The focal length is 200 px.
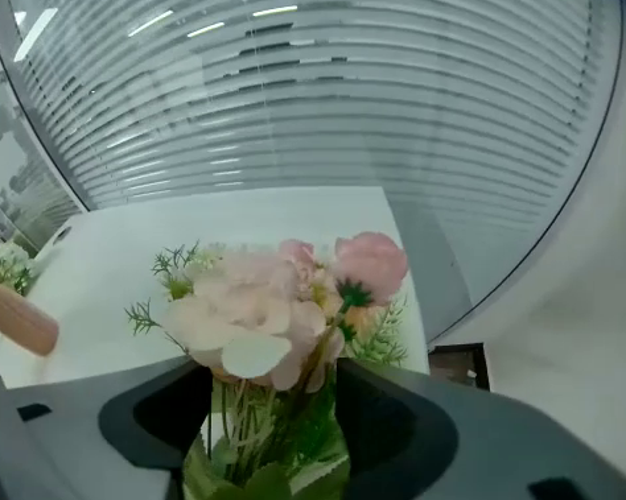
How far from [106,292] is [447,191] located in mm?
543

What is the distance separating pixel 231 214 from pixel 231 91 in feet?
0.54

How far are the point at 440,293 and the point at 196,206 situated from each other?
58.3 centimetres

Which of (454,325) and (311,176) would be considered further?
(454,325)

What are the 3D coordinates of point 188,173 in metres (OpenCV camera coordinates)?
(-0.207, -0.135, 0.287)

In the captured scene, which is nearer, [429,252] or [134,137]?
[134,137]

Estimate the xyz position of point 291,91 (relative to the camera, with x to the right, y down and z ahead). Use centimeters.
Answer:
(-1.9, -19.3, 20.9)

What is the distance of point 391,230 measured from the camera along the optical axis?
0.23m

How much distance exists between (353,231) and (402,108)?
6.61 inches

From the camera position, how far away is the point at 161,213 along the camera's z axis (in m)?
0.28

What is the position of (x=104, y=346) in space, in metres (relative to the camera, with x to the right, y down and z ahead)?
(-0.253, 0.119, 0.147)

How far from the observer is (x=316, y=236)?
0.755 ft

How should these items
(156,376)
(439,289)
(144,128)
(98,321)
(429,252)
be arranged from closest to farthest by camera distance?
(156,376) < (98,321) < (144,128) < (429,252) < (439,289)

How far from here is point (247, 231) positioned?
0.24 m

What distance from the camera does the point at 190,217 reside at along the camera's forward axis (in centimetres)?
26.7

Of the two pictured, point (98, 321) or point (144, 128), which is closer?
point (98, 321)

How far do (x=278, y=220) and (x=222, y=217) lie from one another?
0.08 meters

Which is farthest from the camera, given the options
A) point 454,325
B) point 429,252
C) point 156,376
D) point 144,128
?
point 454,325

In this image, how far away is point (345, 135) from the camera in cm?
24.7

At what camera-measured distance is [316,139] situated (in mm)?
252

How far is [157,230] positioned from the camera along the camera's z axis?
0.26 metres

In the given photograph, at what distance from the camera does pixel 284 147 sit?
26.0cm

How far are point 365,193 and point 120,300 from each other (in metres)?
0.37
